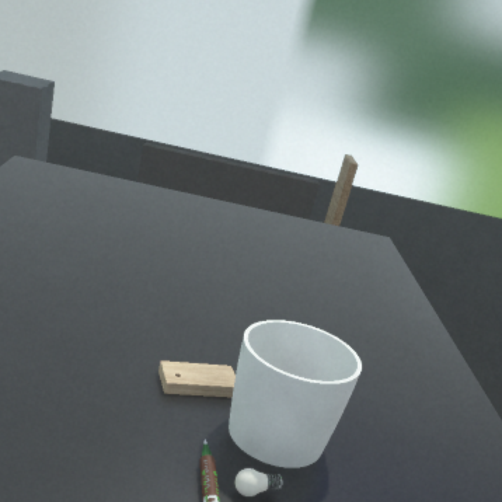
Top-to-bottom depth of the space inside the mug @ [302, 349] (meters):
0.080
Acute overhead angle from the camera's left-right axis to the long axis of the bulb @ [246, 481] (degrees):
18
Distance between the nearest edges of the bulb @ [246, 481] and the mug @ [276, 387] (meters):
0.025
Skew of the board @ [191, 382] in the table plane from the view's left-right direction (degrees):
16
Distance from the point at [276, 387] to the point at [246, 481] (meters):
0.072
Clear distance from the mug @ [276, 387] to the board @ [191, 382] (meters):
0.015
